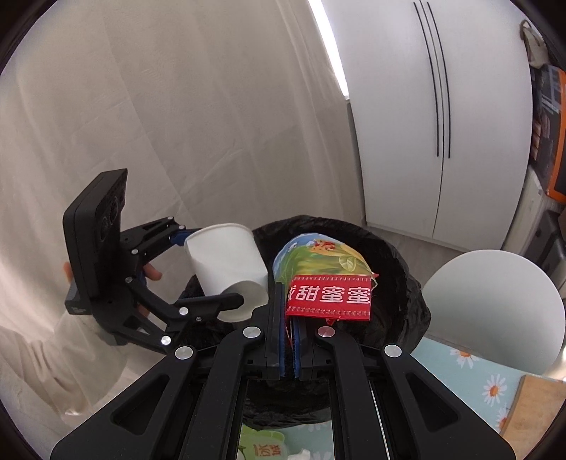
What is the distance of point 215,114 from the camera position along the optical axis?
0.502 metres

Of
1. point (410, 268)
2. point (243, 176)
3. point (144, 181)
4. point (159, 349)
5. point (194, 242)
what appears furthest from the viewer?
point (410, 268)

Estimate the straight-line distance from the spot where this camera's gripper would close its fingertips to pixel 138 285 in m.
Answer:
0.121

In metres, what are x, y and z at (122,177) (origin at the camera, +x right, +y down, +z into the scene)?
(-0.131, -0.047, 0.139)

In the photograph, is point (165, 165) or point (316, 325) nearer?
point (316, 325)

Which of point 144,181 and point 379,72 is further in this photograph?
point 379,72

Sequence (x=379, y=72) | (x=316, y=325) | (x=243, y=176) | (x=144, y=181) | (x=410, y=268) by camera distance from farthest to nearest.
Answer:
1. (x=410, y=268)
2. (x=379, y=72)
3. (x=243, y=176)
4. (x=144, y=181)
5. (x=316, y=325)

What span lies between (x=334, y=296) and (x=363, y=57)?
115.4cm

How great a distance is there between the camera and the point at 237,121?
1.829 ft

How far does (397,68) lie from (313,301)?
3.652ft

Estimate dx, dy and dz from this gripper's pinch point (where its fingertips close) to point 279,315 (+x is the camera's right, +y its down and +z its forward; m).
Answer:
(-0.002, -0.001, -0.039)

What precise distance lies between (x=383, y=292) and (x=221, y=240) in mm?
199

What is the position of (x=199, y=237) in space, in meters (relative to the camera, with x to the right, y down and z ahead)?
(-0.086, 0.003, 0.216)

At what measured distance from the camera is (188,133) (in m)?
0.466

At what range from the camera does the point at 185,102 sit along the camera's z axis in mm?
430

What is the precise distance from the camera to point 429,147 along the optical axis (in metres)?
0.842

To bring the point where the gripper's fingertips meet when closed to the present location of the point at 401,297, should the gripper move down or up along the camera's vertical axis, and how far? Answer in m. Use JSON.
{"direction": "down", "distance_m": 0.020}

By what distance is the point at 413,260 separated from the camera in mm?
1183

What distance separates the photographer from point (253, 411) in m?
0.127

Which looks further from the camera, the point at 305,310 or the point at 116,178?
the point at 116,178

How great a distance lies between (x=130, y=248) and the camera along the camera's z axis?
0.577ft

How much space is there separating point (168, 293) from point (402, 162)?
1217mm

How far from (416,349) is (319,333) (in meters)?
0.305

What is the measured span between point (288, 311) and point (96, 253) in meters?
0.125

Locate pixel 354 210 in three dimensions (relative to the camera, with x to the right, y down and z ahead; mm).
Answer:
(459, -155, 1332)

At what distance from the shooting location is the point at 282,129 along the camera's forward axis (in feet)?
2.253

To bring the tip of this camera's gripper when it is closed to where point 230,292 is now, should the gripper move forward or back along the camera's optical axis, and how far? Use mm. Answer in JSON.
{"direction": "forward", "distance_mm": 38}
